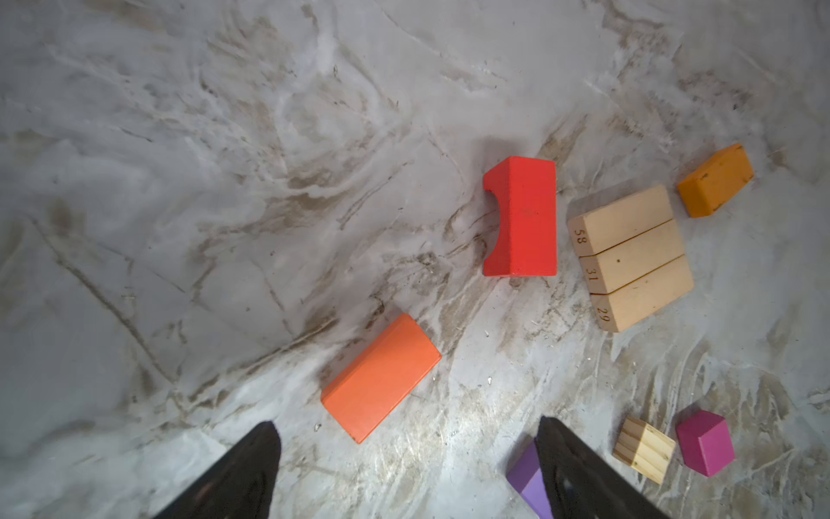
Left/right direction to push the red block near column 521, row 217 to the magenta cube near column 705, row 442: right.
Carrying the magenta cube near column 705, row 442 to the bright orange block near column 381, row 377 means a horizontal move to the left in the frame.
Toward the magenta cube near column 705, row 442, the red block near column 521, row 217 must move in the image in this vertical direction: down.
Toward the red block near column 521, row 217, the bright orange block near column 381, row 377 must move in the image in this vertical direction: up.
